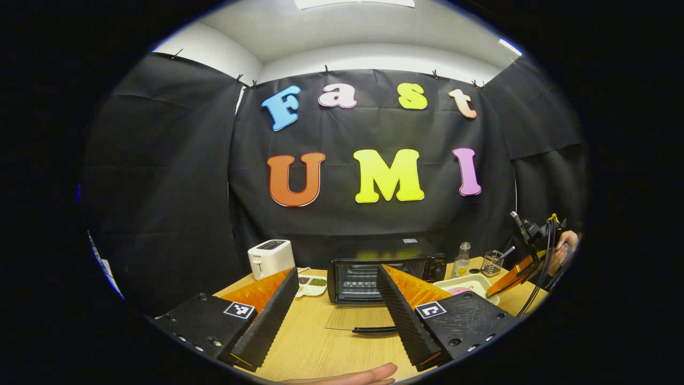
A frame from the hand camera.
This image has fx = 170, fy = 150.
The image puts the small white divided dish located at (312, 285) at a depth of 537 millimeters.
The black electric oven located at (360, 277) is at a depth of 535 millimeters.
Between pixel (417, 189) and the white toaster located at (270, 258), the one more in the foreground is the white toaster located at (270, 258).
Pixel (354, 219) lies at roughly 767 millimeters from the camera.
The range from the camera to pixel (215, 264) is 620 millimeters.
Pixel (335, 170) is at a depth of 806 millimeters.
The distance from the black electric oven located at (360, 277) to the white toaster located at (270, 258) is 325 millimeters.
